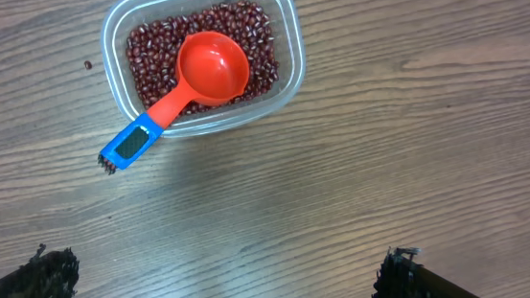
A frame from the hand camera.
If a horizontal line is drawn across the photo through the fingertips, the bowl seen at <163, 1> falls above it.
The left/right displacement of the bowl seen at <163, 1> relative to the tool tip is 2 inches to the left.
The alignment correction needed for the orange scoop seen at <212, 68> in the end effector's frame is 1 inch to the left and 1 inch up.
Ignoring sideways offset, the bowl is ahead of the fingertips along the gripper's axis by 8 inches.
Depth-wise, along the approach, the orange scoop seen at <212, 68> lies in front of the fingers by 8 inches.
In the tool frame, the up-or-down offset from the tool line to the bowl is 3 inches up.
